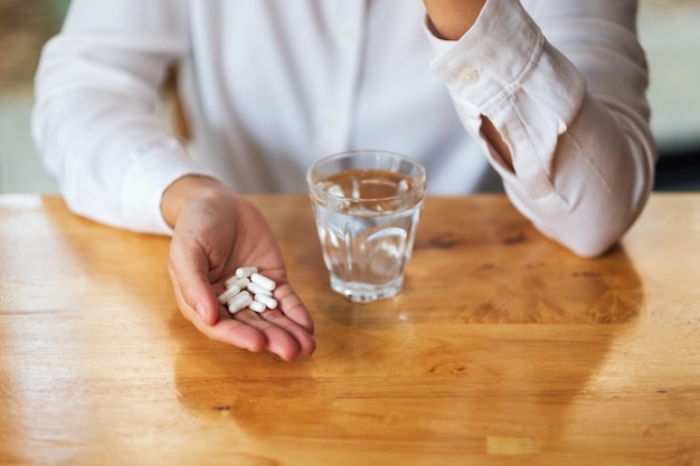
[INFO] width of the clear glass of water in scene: 0.071 m.
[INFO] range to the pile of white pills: 0.822 m.
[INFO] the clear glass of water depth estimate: 0.835 m.
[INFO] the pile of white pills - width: 0.036 m.
